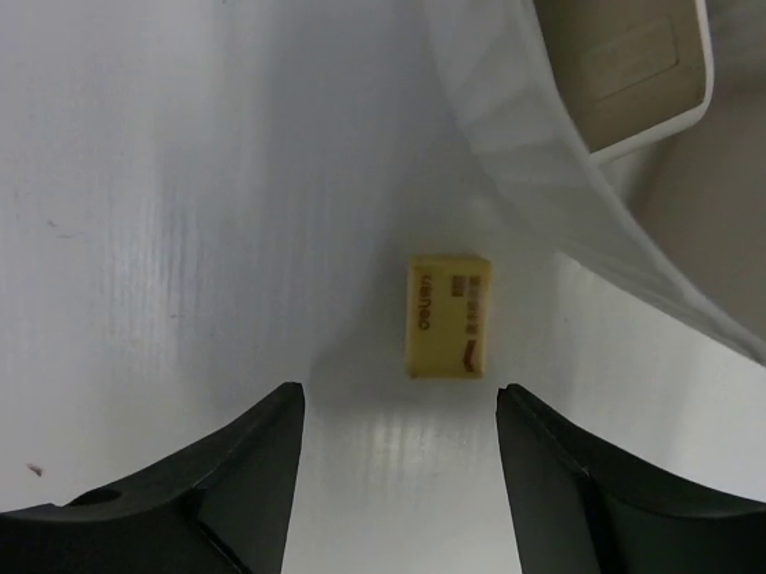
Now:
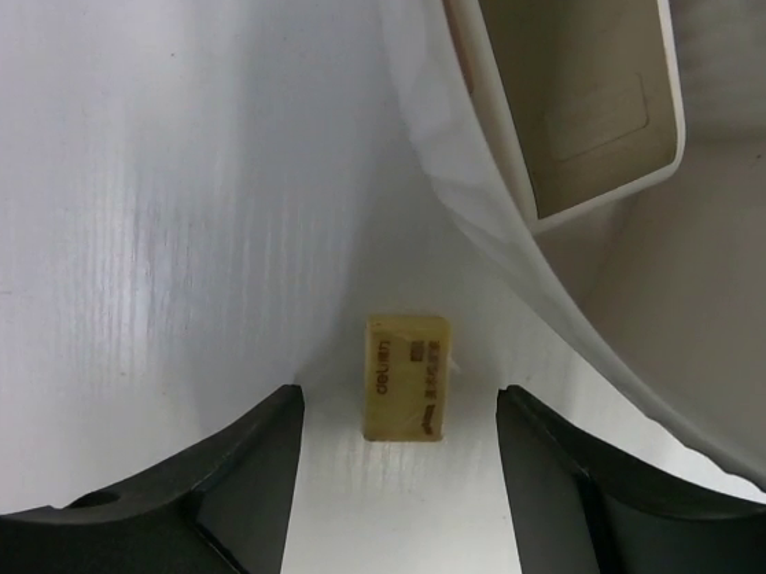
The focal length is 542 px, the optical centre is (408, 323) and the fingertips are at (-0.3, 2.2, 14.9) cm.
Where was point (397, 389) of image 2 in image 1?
[439, 325]
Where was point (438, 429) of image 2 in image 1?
[479, 366]
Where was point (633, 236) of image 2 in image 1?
[667, 179]
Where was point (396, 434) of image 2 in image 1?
[437, 371]
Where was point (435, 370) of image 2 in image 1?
[476, 305]
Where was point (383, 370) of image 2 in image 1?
[425, 305]
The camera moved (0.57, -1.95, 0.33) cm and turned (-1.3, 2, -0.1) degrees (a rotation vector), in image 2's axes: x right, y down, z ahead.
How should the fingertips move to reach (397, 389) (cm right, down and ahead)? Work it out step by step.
Match in image 1: (439, 325)
Lens distortion: small
With the camera's turn undone = (439, 325) rotated by (1.3, -2, 0.1) degrees = (420, 313)
Disparity in y = 313 - 389 = -76 px
Pixels from centre = 313 - 323 = -10 px
Depth = (focal length * move down - pixels from centre * move ahead) / disparity = (542 * (-1.95) - (-10) * 0.33) / (-76) = (-1056.9 - (-3.3)) / (-76) = -1053.6 / (-76) = 13.9 cm
Right of the camera = (x - centre x) * depth / focal length = (397 - 408) * 13.9 / 542 = -0.3 cm
Down from the camera = (y - centre y) * depth / focal length = (389 - 323) * 13.9 / 542 = 1.7 cm
Offset = (right, down, depth) - fingertips = (-0.3, 1.7, 13.9) - (-0.3, 2.2, 14.9) = (0.0, -0.5, -1.0) cm
Would the fingertips close on that exact spot? maybe
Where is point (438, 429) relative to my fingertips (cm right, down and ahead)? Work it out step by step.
Match in image 1: (479, 366)
Lens distortion: small
With the camera's turn undone = (479, 366) rotated by (1.3, -2, 0.1) degrees = (460, 354)
Disparity in y = 354 - 429 = -75 px
Pixels from centre = 354 - 323 = 31 px
Depth = (focal length * move down - pixels from centre * move ahead) / disparity = (542 * (-1.95) - 31 * 0.33) / (-75) = (-1056.9 - 10.23) / (-75) = -1067.13 / (-75) = 14.2 cm
Right of the camera = (x - centre x) * depth / focal length = (438 - 408) * 14.2 / 542 = 0.8 cm
Down from the camera = (y - centre y) * depth / focal length = (429 - 323) * 14.2 / 542 = 2.8 cm
Offset = (right, down, depth) - fingertips = (0.8, 2.8, 14.2) - (-0.3, 2.2, 14.9) = (1.1, 0.6, -0.7) cm
Would the fingertips close on that exact spot? yes
